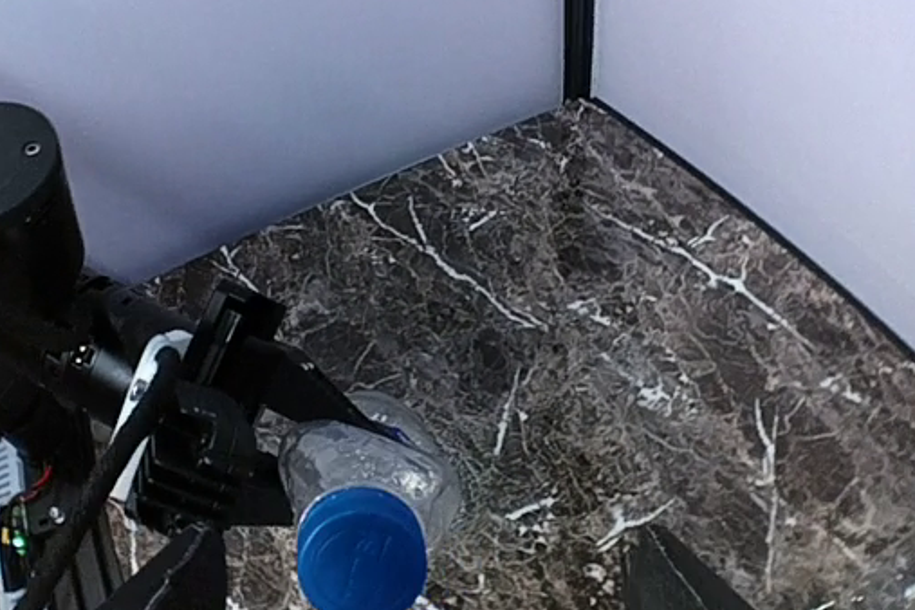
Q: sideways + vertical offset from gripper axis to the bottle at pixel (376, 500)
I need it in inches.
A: Left 0.5 in / down 0.8 in.
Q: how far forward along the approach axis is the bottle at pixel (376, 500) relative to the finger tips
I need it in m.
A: 0.032 m.
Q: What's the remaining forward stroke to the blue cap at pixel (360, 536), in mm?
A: 23 mm.
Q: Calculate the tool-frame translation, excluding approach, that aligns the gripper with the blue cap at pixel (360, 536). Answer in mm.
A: Left 15 mm / down 22 mm.
